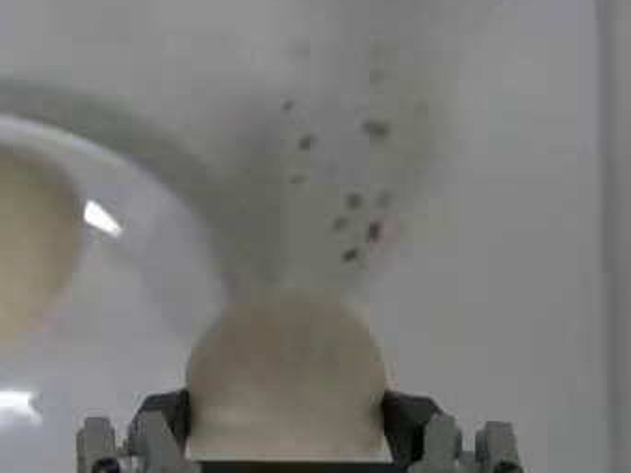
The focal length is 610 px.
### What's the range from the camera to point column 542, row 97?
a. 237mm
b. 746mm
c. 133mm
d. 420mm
d. 420mm

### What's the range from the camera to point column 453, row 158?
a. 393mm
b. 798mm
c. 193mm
a. 393mm

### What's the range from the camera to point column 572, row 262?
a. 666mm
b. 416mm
b. 416mm

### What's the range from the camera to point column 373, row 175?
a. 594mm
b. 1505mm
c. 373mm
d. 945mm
c. 373mm

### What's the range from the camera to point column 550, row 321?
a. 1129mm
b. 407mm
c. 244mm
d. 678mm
b. 407mm

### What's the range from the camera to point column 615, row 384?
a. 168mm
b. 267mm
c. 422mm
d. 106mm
c. 422mm

